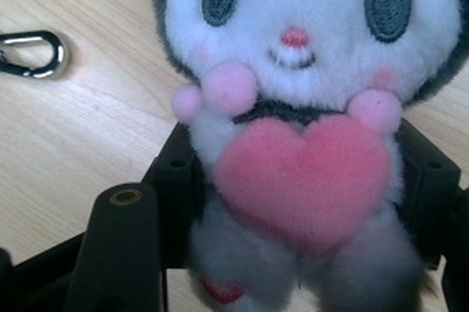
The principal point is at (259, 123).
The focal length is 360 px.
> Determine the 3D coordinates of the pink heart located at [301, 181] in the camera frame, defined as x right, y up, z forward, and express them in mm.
8, -12, 73
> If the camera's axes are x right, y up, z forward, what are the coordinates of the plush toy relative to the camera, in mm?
12, 21, 71
